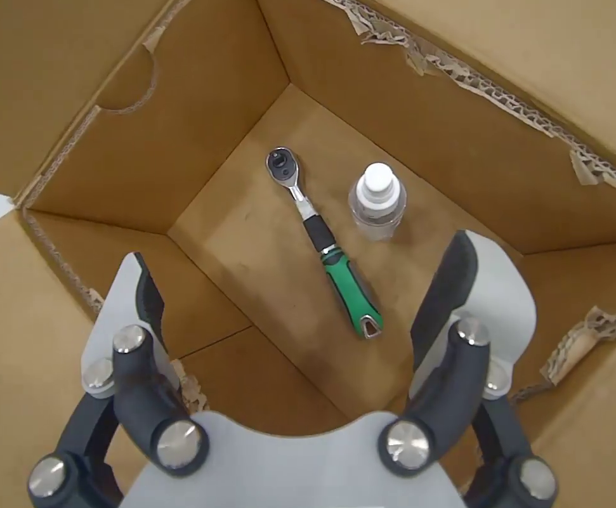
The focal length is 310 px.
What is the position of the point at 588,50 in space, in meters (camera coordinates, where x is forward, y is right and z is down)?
(0.123, 0.131, -0.093)

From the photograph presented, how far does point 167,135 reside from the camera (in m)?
0.256

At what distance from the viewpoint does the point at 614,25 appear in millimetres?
119

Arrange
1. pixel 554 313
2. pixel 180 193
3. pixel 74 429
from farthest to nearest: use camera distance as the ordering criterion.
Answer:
1. pixel 180 193
2. pixel 554 313
3. pixel 74 429

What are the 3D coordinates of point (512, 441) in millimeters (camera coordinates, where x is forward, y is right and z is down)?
(78, 50, 47)

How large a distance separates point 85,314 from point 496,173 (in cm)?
26.4

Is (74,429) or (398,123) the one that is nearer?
(74,429)

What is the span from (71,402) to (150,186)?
0.182 meters

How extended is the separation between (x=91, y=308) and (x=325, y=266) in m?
0.180

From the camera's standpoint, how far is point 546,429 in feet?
0.437

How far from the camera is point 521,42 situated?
131 millimetres

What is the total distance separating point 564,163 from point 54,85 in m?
0.295

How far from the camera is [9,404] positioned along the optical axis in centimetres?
16.8

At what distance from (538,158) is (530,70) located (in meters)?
0.047

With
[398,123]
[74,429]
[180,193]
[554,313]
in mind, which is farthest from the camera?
[180,193]

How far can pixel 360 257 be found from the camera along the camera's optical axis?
30.1 centimetres

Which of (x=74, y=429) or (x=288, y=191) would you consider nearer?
(x=74, y=429)

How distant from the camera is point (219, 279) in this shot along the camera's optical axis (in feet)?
1.091

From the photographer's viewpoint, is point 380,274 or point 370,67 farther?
point 380,274

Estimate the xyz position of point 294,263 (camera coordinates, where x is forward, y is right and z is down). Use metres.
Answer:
(0.315, -0.014, 0.013)

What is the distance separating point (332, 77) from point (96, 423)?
26.0 cm

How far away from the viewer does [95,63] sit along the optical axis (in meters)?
0.180

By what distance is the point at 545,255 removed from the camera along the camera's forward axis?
0.761 ft
